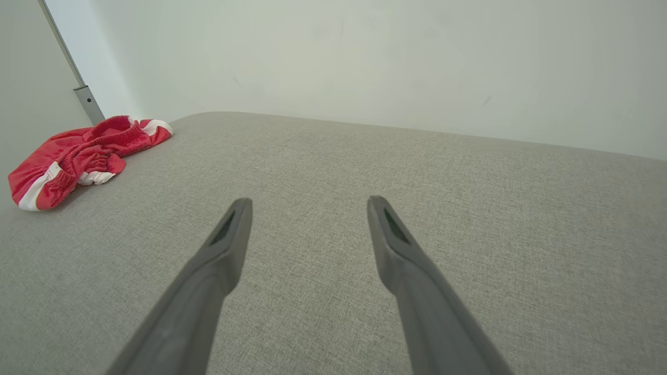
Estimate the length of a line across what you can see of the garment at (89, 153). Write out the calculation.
True size ≈ 21.6 cm
Edges: (11, 192), (159, 120)
Size in the image = √((159 − 11)² + (192 − 120)²) = 165 px
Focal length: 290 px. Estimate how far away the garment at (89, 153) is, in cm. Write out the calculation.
Distance = focal length × true size ÷ size in the image = 290 × 21.6 ÷ 165 = 38.0 cm
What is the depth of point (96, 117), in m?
0.945
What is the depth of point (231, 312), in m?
0.196
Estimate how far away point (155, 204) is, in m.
0.306
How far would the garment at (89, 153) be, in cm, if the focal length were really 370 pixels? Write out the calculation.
Distance = focal length × true size ÷ size in the image = 370 × 21.6 ÷ 165 = 48.4 cm
